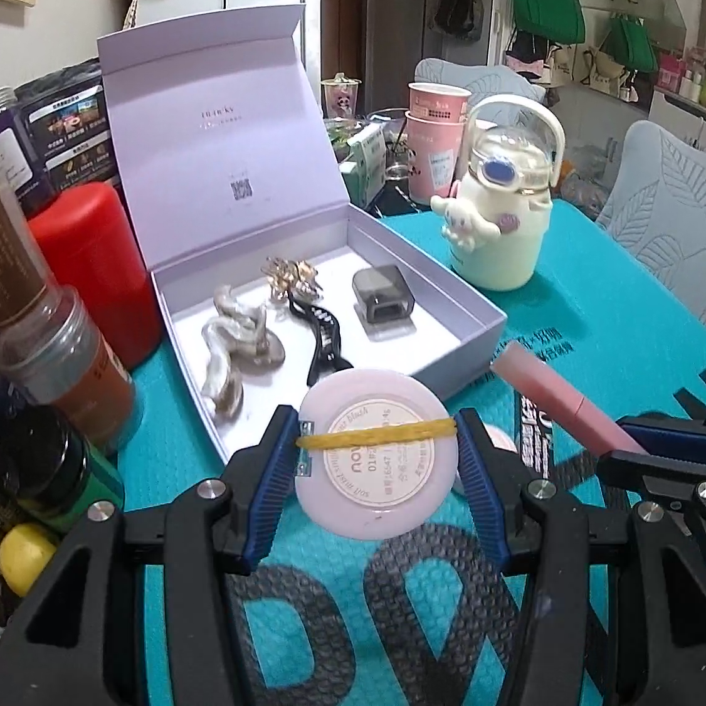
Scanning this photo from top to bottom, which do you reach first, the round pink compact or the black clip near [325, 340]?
the black clip
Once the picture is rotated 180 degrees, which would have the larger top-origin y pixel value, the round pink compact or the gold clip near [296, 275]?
the gold clip
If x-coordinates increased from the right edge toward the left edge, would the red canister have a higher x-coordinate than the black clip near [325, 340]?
yes
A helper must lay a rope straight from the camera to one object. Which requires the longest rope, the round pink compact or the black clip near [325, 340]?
the black clip
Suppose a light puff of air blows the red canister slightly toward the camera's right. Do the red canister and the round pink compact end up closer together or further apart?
closer together
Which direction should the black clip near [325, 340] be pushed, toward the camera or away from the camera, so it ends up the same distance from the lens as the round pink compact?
toward the camera
